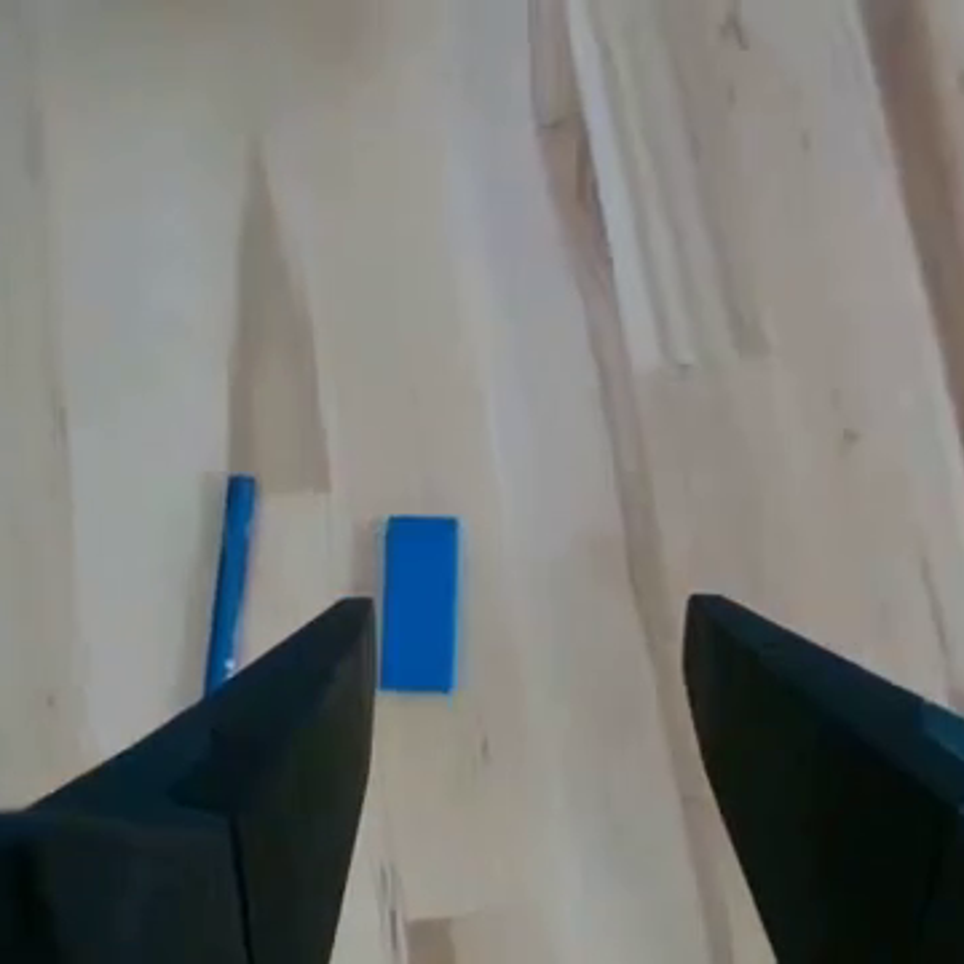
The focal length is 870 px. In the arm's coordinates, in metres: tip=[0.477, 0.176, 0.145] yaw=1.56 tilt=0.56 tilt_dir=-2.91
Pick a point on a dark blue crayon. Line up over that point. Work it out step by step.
Dark blue crayon: at (231, 617)
Going straight down, the gripper lands at: (569, 638)
Offset right in the picture ≈ -0.099 m
Offset up in the picture ≈ 0.007 m
Picture right, in the arm's axes = (cos(yaw), sin(yaw)) = (cos(1.56), sin(1.56)) = (0.011, 1.000)
Picture up, in the arm's axes = (-sin(yaw), cos(yaw)) = (-1.000, 0.011)
Move = offset right × picture right + offset up × picture up = -0.099 × (0.011, 1.000) + 0.007 × (-1.000, 0.011) = (-0.008, -0.099) m
Target = tip + move = (0.477, 0.176) + (-0.008, -0.099) = (0.469, 0.077) m
Length of the move = √((-0.008)² + (-0.099)²) = 0.099 m
Lined up to begin with (within 0.02 m)? 0.099 ≥ 0.02, so no
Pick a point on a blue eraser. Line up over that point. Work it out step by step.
Blue eraser: at (416, 606)
Going straight down, the gripper lands at: (569, 638)
Offset right in the picture ≈ -0.044 m
Offset up in the picture ≈ 0.010 m
Picture right, in the arm's axes = (cos(yaw), sin(yaw)) = (cos(1.56), sin(1.56)) = (0.011, 1.000)
Picture up, in the arm's axes = (-sin(yaw), cos(yaw)) = (-1.000, 0.011)
Move = offset right × picture right + offset up × picture up = -0.044 × (0.011, 1.000) + 0.010 × (-1.000, 0.011) = (-0.010, -0.044) m
Target = tip + move = (0.477, 0.176) + (-0.010, -0.044) = (0.467, 0.132) m
Length of the move = √((-0.010)² + (-0.044)²) = 0.045 m
Lined up to begin with (within 0.02 m)? 0.045 ≥ 0.02, so no
